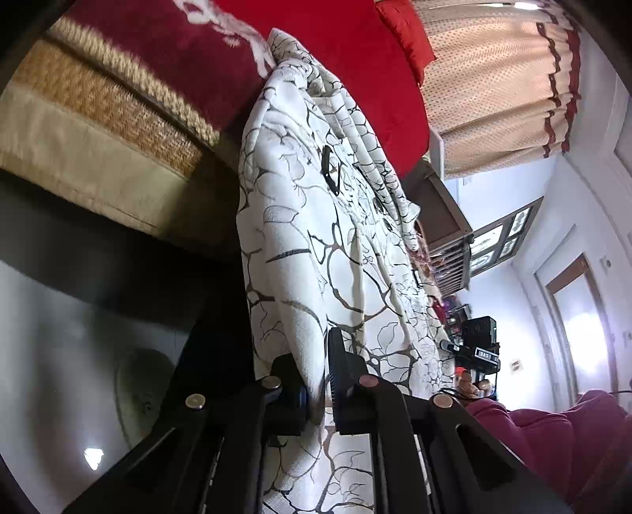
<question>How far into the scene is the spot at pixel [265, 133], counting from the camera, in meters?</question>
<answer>0.129</answer>
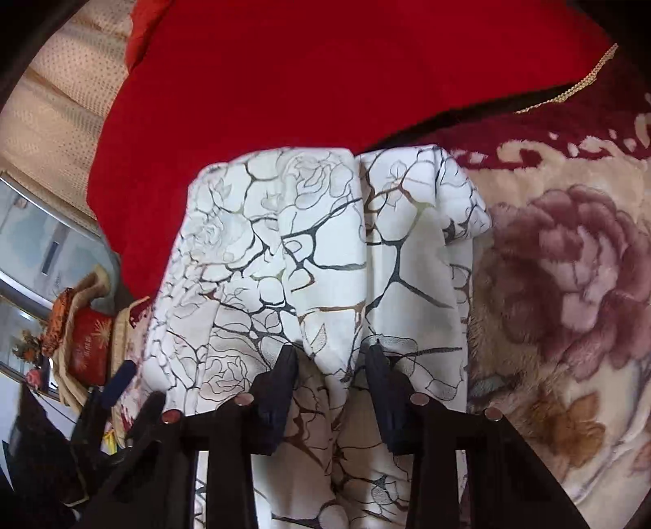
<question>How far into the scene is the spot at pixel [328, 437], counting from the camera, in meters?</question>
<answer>0.099</answer>
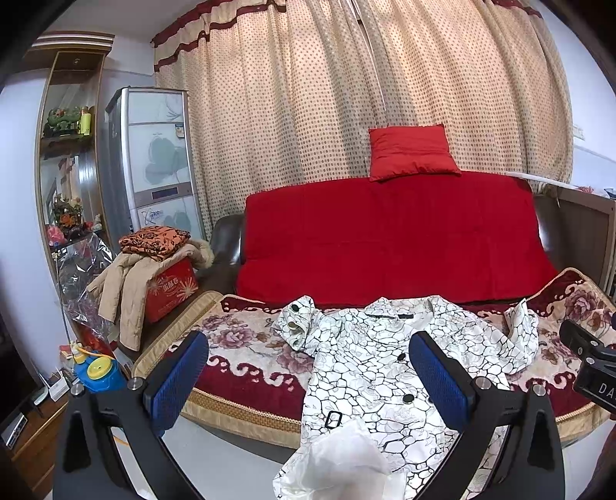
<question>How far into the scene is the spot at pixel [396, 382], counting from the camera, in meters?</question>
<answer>0.437</answer>
